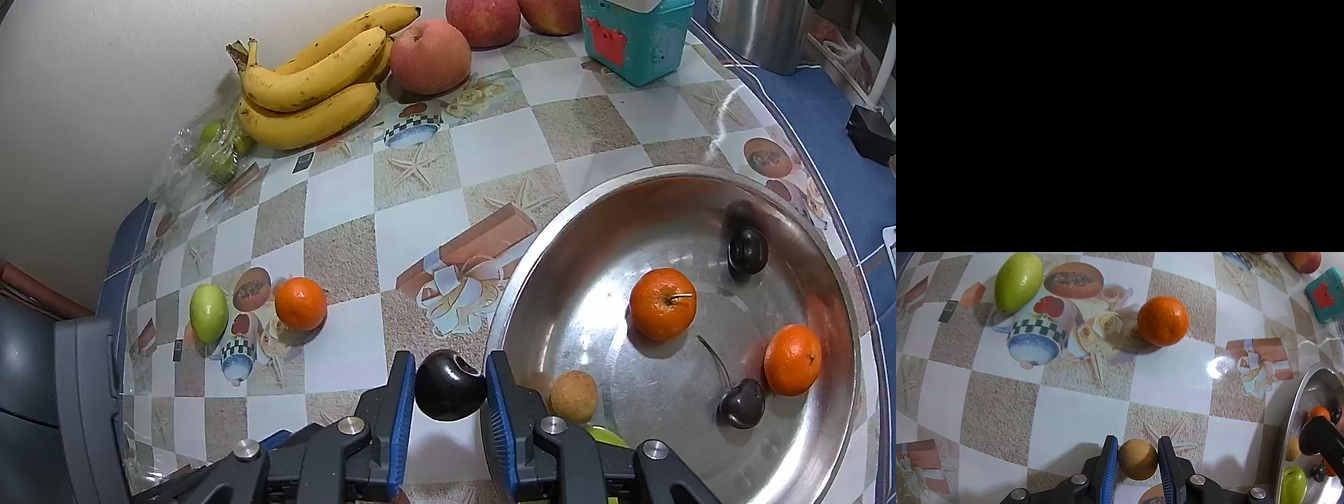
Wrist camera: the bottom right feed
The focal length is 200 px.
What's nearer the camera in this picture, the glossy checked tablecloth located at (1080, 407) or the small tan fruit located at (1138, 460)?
The small tan fruit

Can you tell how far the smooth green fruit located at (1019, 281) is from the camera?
11.1 centimeters

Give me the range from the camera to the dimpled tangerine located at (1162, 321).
12.5 centimeters

